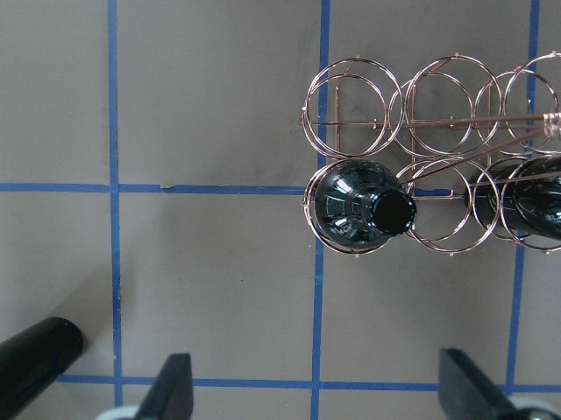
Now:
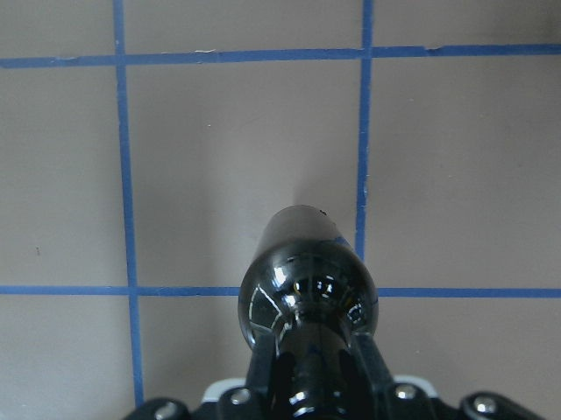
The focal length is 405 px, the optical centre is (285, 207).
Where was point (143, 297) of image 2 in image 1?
out of view
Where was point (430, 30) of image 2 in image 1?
[169, 171]
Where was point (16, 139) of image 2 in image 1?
out of view
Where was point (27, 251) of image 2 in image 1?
out of view
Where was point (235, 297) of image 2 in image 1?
hidden
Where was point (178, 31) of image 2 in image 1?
out of view
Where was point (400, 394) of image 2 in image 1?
on the gripper
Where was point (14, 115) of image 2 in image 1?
out of view
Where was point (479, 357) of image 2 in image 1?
out of view
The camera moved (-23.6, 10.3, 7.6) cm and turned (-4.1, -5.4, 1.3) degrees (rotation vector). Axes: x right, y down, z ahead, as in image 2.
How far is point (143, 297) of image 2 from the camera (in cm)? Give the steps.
Same point in image 1: out of view, so can't triangulate
Depth ≈ 46.1 cm
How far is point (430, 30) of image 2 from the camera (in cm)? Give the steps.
Same point in image 1: (169, 171)
Lens distortion: small
With the camera's turn undone = (169, 171) rotated by (4.1, 5.4, -1.3) degrees = (207, 145)
Parallax in x = 207 − 430 = -223 px
Pixels from centre = 207 − 285 = -78 px
Depth = (focal length × move right − pixels from centre × move ahead) / parallax = (405 × (-23.6) − (-78) × 7.6) / (-223) = (-9558 − (-592.8)) / (-223) = -8965.2 / (-223) = 40.2 cm
